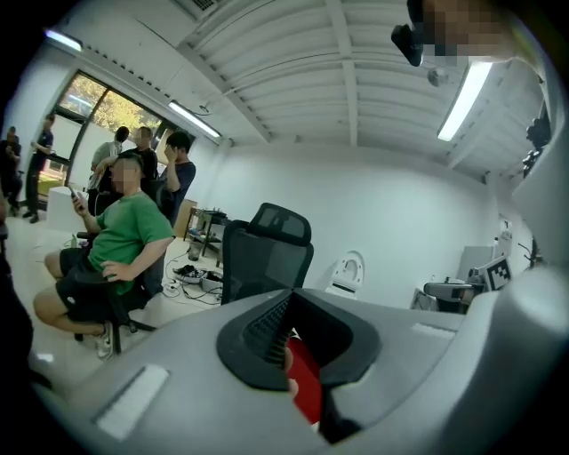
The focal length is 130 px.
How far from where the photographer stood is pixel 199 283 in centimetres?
133.9

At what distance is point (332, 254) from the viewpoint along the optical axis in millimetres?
1778

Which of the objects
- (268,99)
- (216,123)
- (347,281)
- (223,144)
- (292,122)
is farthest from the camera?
(223,144)

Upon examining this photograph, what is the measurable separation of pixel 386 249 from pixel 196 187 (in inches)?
163.59

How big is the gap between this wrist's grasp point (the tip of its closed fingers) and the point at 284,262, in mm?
582

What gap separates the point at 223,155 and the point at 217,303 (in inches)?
136.11

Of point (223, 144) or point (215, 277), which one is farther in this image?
point (223, 144)

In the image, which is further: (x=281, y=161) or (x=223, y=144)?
(x=223, y=144)

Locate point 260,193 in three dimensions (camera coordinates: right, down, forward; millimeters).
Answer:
(-510, -579, 2472)

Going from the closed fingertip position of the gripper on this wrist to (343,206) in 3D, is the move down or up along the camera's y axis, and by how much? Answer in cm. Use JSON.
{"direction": "up", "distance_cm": 30.0}

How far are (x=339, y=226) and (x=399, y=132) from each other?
5.662 feet

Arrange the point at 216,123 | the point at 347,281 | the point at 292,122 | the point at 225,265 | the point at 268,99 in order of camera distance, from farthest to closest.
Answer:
the point at 216,123 > the point at 292,122 > the point at 268,99 > the point at 347,281 > the point at 225,265

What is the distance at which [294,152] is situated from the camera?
7.702 ft

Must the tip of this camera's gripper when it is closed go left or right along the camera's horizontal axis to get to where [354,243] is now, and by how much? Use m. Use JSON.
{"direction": "right", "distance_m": 0.889}

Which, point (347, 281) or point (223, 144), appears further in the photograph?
point (223, 144)

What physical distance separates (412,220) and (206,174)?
4385 mm

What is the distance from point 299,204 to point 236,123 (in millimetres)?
2287

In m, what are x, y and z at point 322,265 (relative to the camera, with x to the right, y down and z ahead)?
(0.484, 0.587, 1.806)

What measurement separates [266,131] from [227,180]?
4.735 ft

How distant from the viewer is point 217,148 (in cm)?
319.2

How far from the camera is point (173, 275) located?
4.196 feet

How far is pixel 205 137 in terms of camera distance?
2.834 metres

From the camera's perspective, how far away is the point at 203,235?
96.49 inches

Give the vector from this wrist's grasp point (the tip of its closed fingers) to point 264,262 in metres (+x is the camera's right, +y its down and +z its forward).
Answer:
(-0.119, 0.132, 0.508)

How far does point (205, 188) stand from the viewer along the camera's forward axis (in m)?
3.035

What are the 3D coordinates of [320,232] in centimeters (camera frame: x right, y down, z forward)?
(47.4, 12.6, 190.6)

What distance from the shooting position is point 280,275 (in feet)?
2.138
